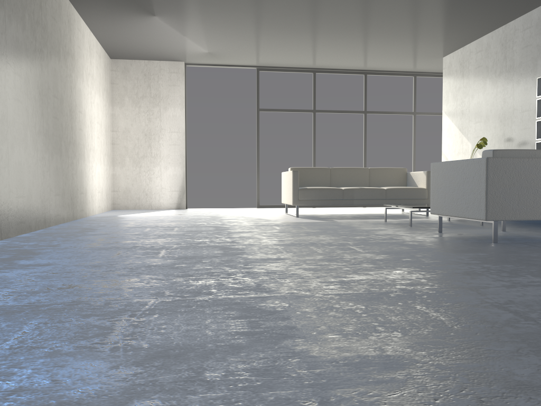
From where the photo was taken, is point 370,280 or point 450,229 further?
point 450,229

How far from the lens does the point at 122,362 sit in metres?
1.06

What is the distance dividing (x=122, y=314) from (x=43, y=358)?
1.24 feet

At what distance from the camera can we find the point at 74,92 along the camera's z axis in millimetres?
5518

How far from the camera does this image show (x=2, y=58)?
3505mm

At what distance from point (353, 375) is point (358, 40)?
652 centimetres

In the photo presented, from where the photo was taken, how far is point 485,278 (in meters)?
2.01

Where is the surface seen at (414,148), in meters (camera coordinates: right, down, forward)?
(2.70, -1.01, 8.76)

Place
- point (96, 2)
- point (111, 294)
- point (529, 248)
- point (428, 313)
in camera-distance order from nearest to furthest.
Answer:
point (428, 313)
point (111, 294)
point (529, 248)
point (96, 2)

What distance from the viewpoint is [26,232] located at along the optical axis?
3965 mm

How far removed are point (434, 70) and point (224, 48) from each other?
155 inches

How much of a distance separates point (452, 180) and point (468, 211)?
1.07 feet

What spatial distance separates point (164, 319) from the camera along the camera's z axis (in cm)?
140

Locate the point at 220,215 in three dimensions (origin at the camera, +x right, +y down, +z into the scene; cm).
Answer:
(-66, 17, 623)

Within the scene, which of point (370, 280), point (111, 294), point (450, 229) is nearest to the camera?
point (111, 294)

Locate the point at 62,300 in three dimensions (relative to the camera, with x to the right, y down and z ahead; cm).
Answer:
(-73, 34, 164)

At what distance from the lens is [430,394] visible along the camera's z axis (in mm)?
901

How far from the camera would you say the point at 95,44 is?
6621 millimetres

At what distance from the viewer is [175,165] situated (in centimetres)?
797

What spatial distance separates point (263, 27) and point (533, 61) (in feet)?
11.0

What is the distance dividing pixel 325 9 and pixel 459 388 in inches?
212

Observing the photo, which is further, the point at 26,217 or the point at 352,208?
the point at 352,208
